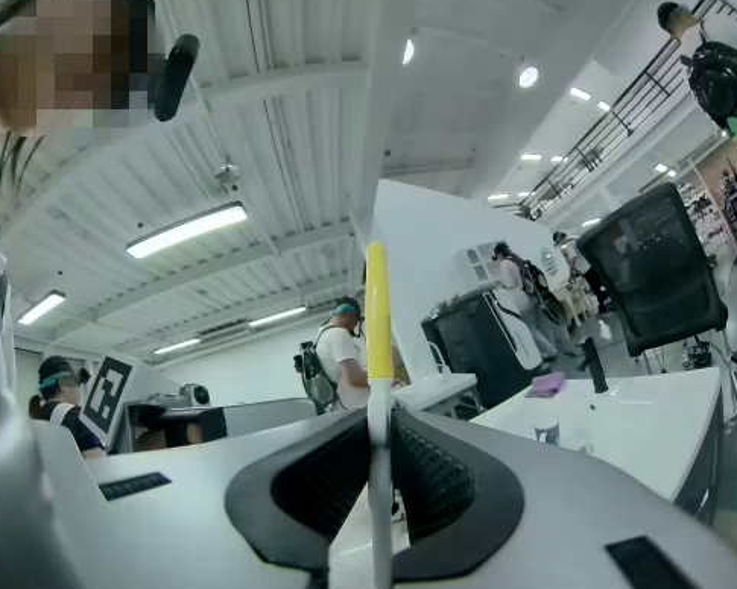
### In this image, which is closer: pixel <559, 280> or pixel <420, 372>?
pixel <420, 372>

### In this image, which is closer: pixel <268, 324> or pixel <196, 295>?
pixel <196, 295>

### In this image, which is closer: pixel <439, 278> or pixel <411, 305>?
pixel <411, 305>

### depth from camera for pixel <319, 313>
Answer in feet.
approx. 15.5 ft

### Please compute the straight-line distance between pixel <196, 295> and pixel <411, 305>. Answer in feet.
approx. 11.3 ft

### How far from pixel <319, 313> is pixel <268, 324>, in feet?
approx. 3.6 ft

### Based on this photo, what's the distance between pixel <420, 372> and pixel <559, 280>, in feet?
approx. 10.5 ft

